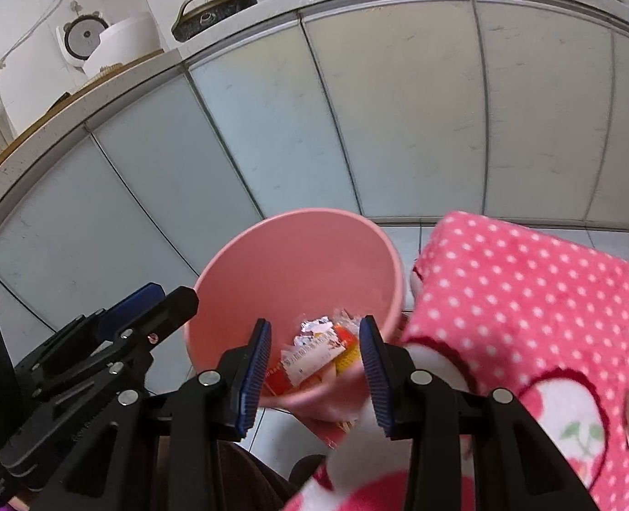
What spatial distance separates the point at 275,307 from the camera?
40.1 cm

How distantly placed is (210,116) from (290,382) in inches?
31.05

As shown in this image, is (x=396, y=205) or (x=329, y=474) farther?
(x=396, y=205)

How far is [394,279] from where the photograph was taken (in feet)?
0.741

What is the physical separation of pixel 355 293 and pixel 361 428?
0.230m

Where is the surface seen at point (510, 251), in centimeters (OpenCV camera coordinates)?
(17.0, -0.3, 20.1)

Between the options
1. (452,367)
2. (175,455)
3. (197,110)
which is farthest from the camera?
(197,110)

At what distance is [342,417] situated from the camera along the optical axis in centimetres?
33.0

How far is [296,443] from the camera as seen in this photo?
564 millimetres

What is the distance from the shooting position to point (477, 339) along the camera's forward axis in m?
0.174

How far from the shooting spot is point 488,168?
63.1cm

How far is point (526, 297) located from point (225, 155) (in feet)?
2.899

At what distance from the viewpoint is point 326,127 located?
2.295 ft

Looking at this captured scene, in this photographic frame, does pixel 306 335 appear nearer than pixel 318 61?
Yes

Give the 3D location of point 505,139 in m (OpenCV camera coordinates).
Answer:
(0.486, -0.293, 0.549)

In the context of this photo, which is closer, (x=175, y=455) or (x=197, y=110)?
(x=175, y=455)

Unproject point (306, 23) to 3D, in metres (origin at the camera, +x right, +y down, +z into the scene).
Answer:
(-0.019, -0.531, 0.485)

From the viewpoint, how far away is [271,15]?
0.470m

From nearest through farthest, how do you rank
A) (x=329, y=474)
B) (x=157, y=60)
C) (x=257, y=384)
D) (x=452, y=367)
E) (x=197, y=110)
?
(x=257, y=384)
(x=329, y=474)
(x=452, y=367)
(x=157, y=60)
(x=197, y=110)

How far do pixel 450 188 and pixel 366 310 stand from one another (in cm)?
53.5

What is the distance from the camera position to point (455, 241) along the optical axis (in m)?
0.227

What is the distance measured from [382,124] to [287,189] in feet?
1.291

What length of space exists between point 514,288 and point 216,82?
2.714 ft
